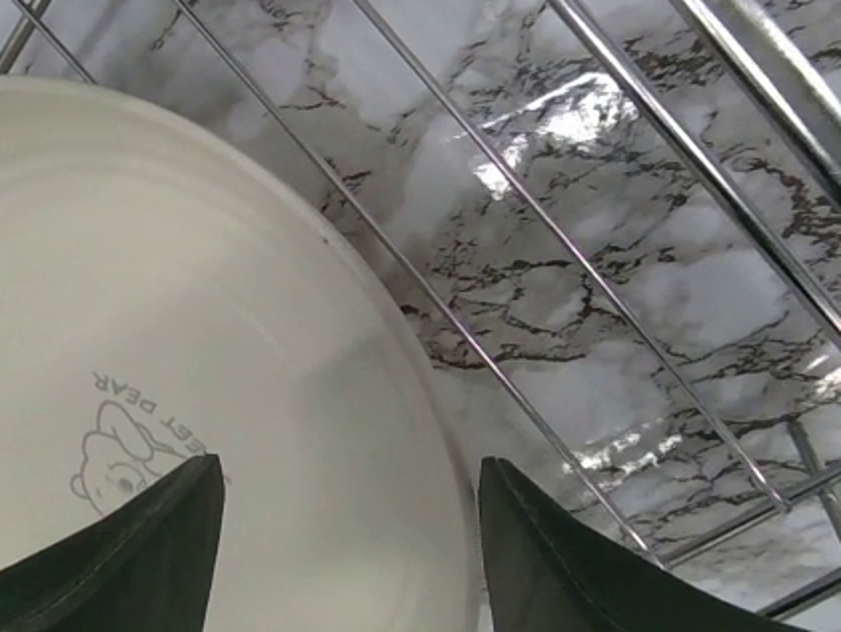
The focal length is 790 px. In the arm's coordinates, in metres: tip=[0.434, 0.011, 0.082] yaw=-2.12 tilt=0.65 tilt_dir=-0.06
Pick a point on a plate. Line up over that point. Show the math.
Plate: at (46, 297)
Spot straight below the gripper: (403, 416)
Error right in the picture ~ -0.101 m
Error up in the picture ~ 0.021 m
Picture right, in the arm's axes = (cos(yaw), sin(yaw)) = (cos(-2.12), sin(-2.12)) = (-0.522, -0.853)
Picture up, in the arm's axes = (-sin(yaw), cos(yaw)) = (0.853, -0.522)
Move = error right * picture right + error up * picture up = -0.101 * (-0.522, -0.853) + 0.021 * (0.853, -0.522) = (0.071, 0.075) m
Goal = tip + move = (0.434, 0.011) + (0.071, 0.075) = (0.505, 0.086) m
Distance to move = sqrt(0.071**2 + 0.075**2) = 0.103 m
Lined up already (within 0.02 m)? 0.103 >= 0.02, so no
